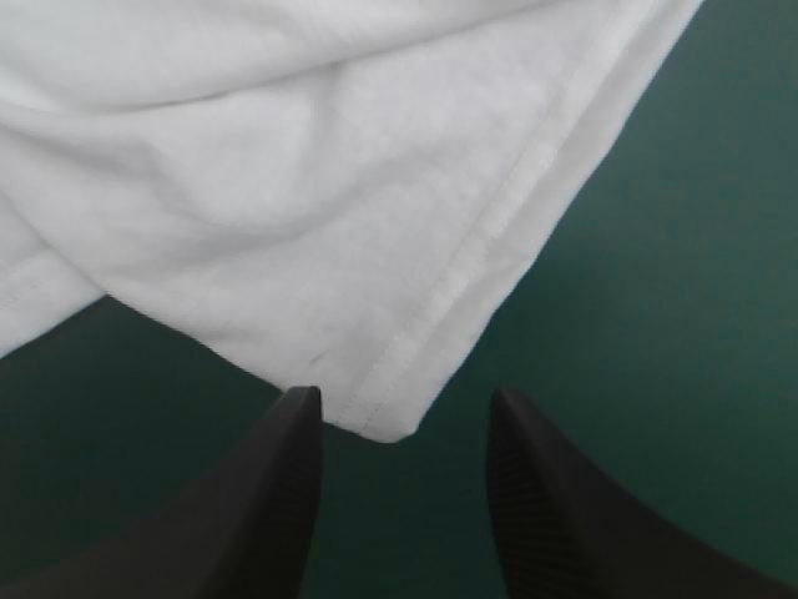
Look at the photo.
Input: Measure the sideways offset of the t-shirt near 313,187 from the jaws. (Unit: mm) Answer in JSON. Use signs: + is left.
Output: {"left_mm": 26}
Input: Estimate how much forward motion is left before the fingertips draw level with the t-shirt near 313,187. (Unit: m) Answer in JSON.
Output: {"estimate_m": 0.071}
